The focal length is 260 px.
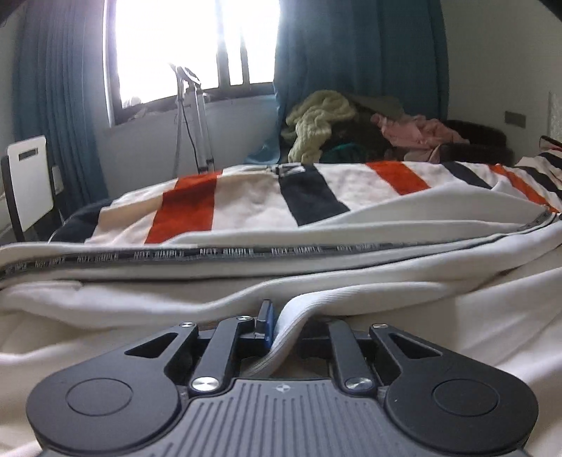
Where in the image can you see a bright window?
[189, 52]

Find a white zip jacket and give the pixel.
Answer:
[245,281]

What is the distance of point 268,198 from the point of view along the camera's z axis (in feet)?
1.49

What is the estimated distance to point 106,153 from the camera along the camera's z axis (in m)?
1.30

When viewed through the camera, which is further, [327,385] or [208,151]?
[208,151]

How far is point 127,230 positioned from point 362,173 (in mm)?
465

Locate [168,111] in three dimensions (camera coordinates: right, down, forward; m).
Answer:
(-0.688, -0.793, 1.310)

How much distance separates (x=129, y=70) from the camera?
1204 millimetres

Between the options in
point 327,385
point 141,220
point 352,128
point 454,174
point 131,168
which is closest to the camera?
point 327,385

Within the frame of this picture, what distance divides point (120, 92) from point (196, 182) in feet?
4.86

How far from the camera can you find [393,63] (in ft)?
4.55

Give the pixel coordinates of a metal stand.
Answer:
(195,116)

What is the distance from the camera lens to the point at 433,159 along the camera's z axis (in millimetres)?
1092

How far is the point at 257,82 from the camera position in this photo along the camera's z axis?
146.4 centimetres

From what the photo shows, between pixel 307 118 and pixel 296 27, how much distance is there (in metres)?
0.64

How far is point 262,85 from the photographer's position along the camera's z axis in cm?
144.8

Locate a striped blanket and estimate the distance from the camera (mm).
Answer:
(245, 207), 421 mm

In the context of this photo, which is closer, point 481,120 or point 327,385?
point 327,385

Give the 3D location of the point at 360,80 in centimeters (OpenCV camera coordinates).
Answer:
(49.5, -106.6, 141.0)

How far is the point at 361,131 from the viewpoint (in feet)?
3.93

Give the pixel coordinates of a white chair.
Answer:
(27, 175)

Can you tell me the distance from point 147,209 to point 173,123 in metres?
1.25
